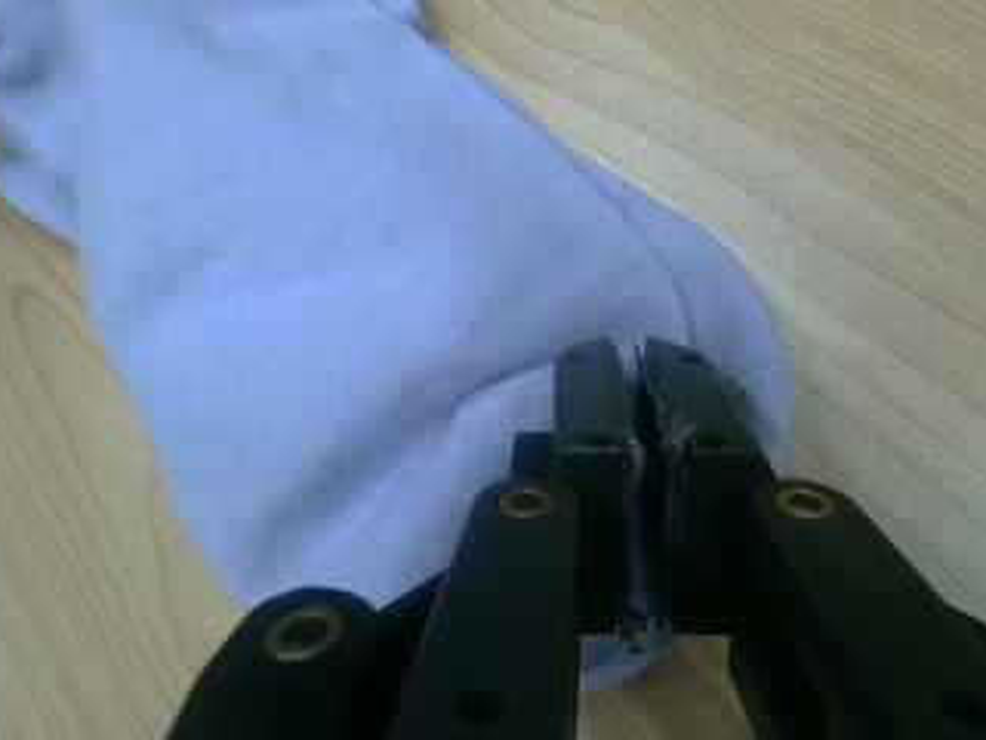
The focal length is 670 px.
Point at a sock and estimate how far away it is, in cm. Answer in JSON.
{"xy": [355, 248], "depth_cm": 10.5}
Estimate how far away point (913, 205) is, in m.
0.120
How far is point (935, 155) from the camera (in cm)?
12.2
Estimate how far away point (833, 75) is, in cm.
13.0
